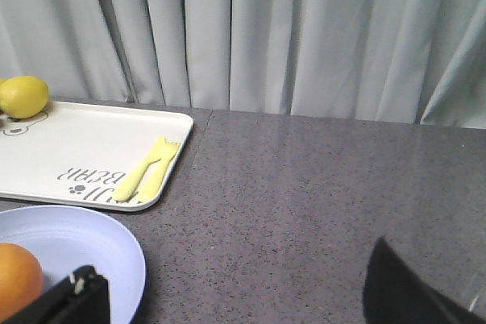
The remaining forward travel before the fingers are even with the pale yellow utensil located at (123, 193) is 14.1 in.
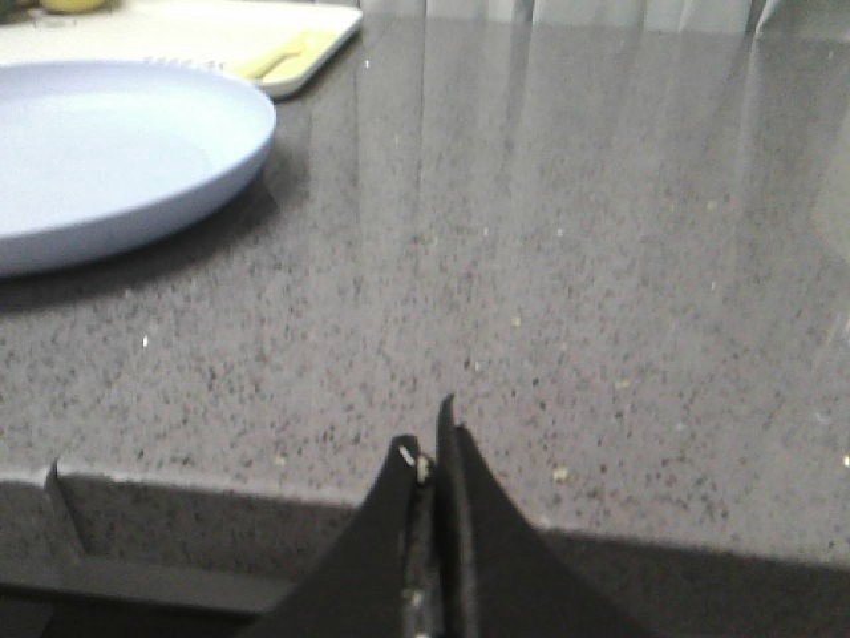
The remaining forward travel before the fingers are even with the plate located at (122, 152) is 10.5 in.
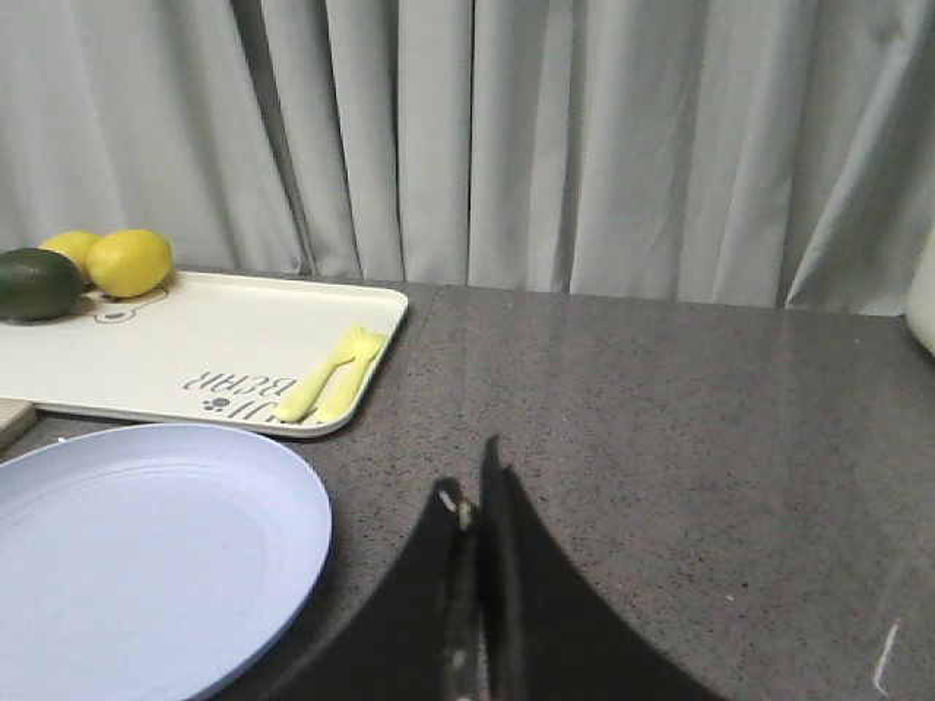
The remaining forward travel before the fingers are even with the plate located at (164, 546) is 9.8 in.
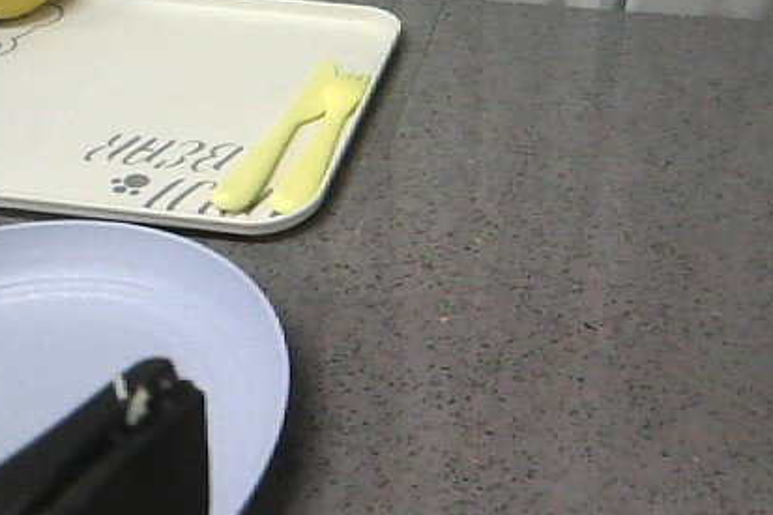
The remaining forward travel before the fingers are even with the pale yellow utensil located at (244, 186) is 14.3 in.
